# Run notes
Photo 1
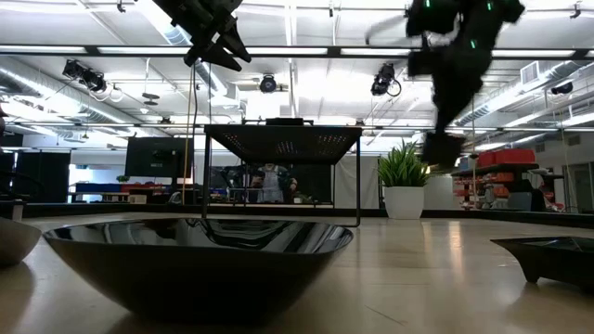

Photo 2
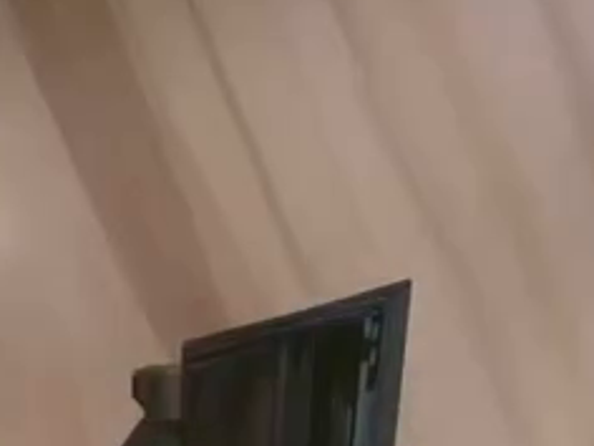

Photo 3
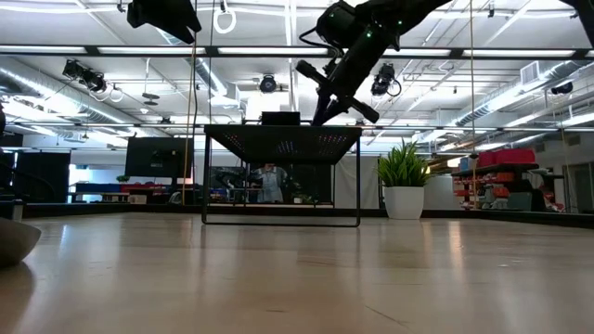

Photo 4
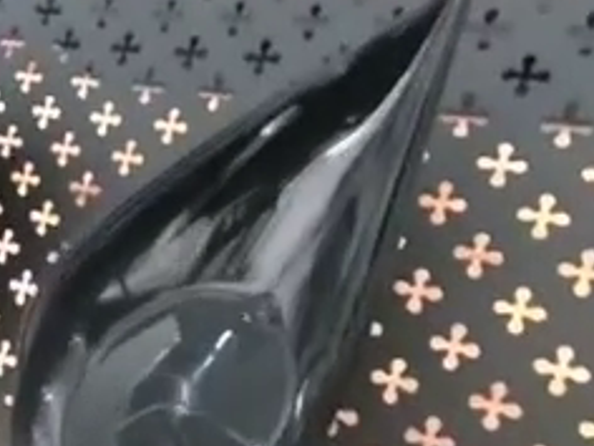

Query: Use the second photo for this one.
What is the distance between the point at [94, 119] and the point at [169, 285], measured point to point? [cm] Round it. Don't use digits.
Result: Five centimetres.
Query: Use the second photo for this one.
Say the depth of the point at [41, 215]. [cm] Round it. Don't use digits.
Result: Twenty-two centimetres.
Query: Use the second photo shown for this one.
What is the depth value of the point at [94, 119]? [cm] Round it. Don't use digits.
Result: Twenty-three centimetres.
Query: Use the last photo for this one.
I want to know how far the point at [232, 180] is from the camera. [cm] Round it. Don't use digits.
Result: Fourteen centimetres.
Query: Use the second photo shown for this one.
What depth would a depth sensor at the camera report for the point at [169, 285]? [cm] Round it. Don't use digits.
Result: Twenty-three centimetres.
